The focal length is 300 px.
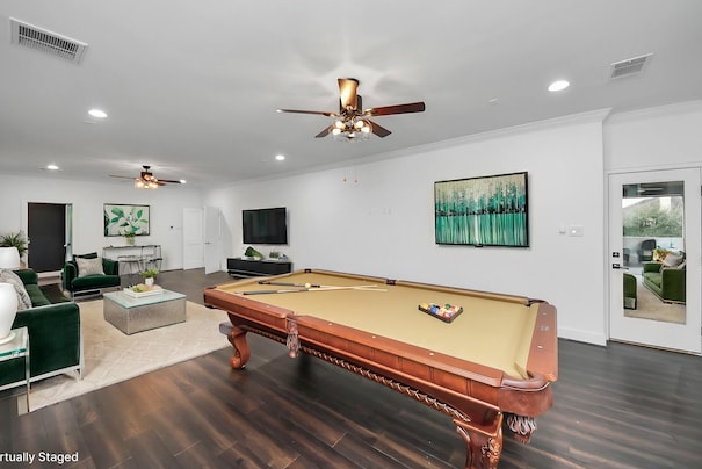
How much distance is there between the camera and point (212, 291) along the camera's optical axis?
8.80ft

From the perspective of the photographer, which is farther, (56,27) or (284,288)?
(284,288)

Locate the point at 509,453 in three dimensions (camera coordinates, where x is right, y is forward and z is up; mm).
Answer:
(971, 1883, -1341)

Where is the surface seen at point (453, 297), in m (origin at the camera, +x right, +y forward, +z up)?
(0.86, 2.59, -0.54)

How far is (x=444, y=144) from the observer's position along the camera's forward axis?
4468 mm

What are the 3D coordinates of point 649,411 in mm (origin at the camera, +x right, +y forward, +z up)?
(2186, 2282, -1300)

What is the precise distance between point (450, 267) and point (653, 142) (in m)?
2.64

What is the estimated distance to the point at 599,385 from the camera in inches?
104

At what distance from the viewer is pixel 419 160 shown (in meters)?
4.81

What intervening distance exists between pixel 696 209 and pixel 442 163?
2.73m

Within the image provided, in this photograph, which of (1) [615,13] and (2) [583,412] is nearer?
(1) [615,13]

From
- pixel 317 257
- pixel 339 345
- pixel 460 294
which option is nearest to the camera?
pixel 339 345

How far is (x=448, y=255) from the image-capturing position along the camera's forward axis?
178 inches

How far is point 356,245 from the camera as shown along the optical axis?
5.69 metres

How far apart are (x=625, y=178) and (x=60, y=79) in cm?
573

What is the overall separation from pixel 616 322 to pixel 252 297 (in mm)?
4141

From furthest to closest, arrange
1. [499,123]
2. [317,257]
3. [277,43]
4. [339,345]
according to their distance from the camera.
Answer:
1. [317,257]
2. [499,123]
3. [277,43]
4. [339,345]

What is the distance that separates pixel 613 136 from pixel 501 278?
209cm

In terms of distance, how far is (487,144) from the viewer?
4154mm

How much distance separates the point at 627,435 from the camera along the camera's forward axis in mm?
2025

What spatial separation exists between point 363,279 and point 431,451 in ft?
5.63

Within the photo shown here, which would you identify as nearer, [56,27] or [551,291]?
[56,27]

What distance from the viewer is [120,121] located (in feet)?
11.2
